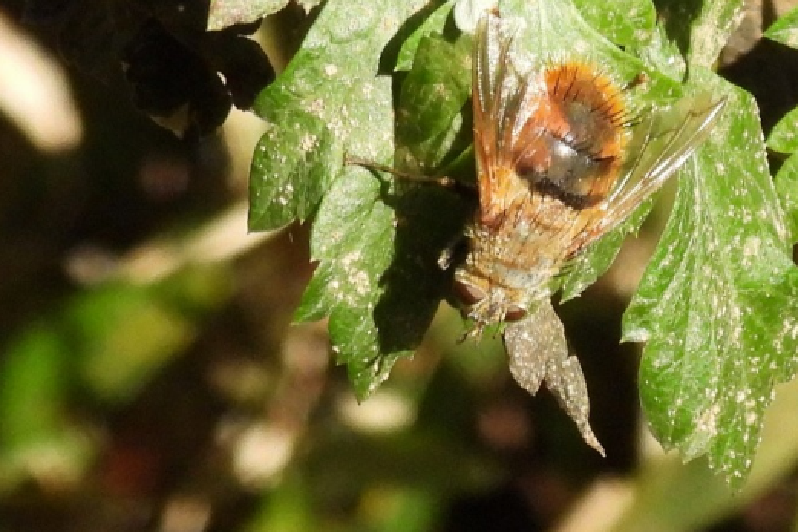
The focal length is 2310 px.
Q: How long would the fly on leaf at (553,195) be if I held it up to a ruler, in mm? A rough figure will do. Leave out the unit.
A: 17
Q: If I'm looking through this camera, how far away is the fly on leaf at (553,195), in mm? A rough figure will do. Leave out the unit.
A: 124
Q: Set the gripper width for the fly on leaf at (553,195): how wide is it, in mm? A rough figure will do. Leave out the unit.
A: 8
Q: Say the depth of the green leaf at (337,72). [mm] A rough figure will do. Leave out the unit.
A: 108
